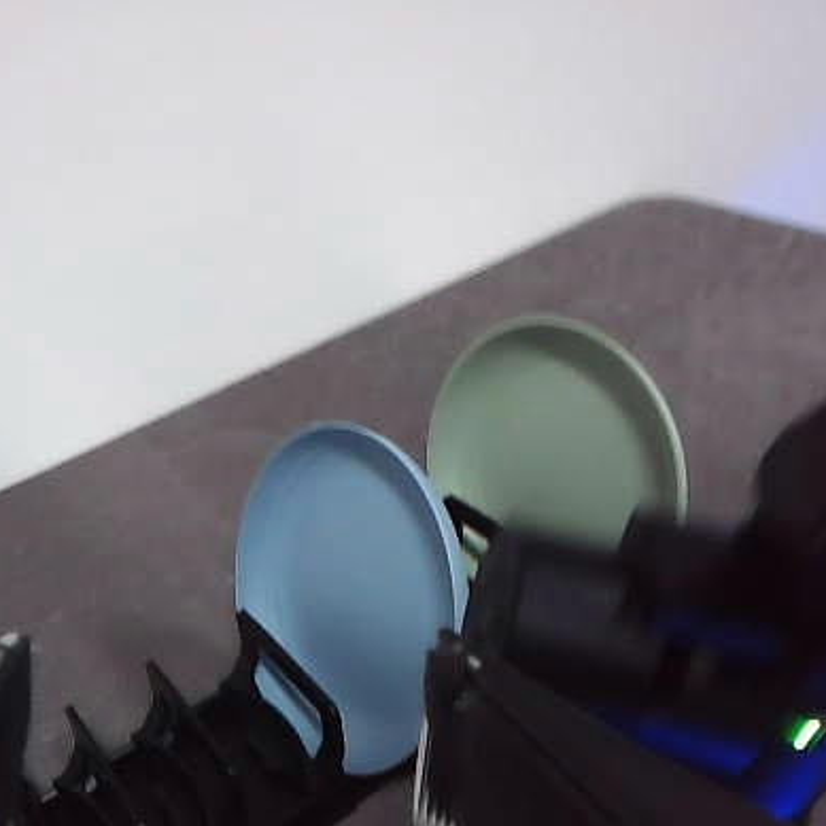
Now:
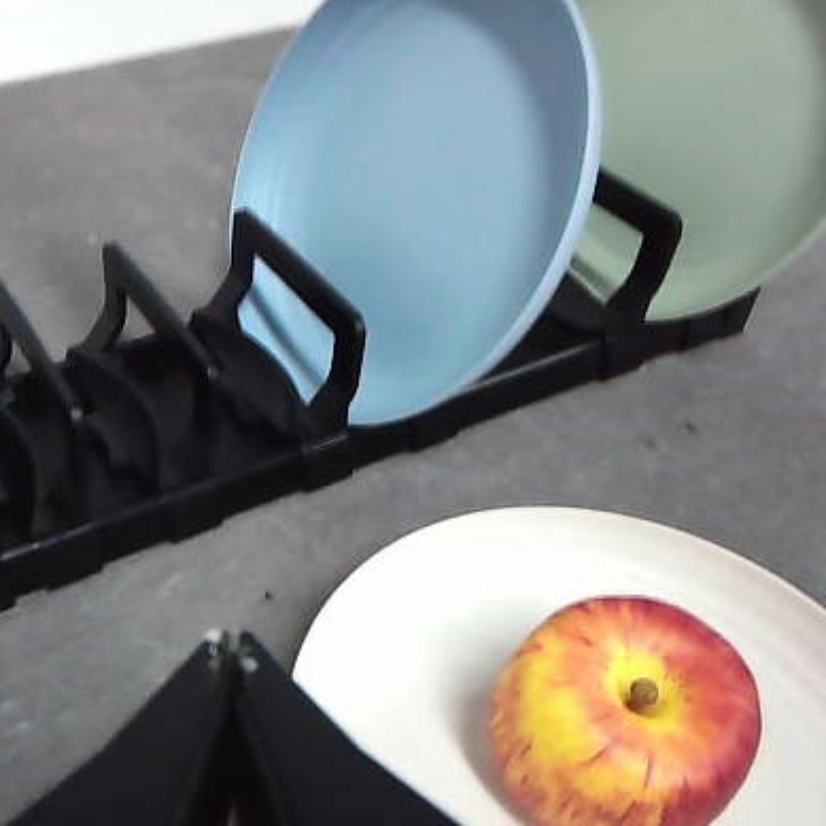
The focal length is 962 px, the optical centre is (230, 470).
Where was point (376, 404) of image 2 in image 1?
[363, 754]
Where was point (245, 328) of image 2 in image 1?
[260, 689]
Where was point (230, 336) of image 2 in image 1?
[250, 702]
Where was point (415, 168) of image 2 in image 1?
[356, 575]
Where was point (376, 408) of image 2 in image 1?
[363, 760]
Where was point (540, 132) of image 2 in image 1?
[429, 562]
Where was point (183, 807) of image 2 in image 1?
on the gripper
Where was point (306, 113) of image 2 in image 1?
[275, 530]
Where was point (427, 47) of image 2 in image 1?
[347, 491]
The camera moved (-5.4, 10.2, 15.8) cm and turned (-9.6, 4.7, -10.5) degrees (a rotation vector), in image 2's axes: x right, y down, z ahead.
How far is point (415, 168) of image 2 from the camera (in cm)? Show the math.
Same point in image 1: (356, 575)
Lens distortion: small
Corrected for the turn = (356, 575) rotated by (9.6, -4.7, 10.5) degrees = (270, 428)
Shift in y = 428 − 168 = 260 px
Pixels from centre = 428 − 470 = -42 px
Depth = (focal length × move down − pixels from centre × move ahead) ÷ shift = (962 × 10.2 − (-42) × 15.8) ÷ 260 = (9812.4 − (-663.6)) ÷ 260 = 10476 ÷ 260 = 40.3 cm
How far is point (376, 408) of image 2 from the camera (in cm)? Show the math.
Same point in image 1: (363, 760)
Lens distortion: small
Corrected for the turn = (363, 760) rotated by (9.6, -4.7, 10.5) degrees = (242, 602)
Shift in y = 602 − 408 = 194 px
Pixels from centre = 602 − 470 = 132 px
Depth = (focal length × move down − pixels from centre × move ahead) ÷ shift = (962 × 10.2 − 132 × 15.8) ÷ 194 = (9812.4 − 2085.6) ÷ 194 = 7726.8 ÷ 194 = 39.8 cm
